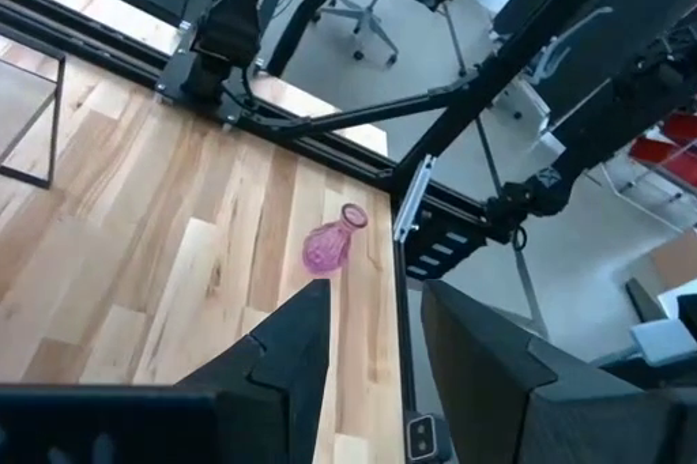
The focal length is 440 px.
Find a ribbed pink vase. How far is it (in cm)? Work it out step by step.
Pixel: (330, 238)
Edge pixels: (321, 226), (347, 252)
Apparent size = √((347 − 321)² + (252 − 226)²) = 37 px
Physical size ≈ 4.9 cm
Distance = focal length × physical size ÷ apparent size = 440 × 4.9 ÷ 37 = 58.3 cm
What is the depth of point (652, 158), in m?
4.381
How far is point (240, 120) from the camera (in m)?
0.701
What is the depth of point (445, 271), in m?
0.963
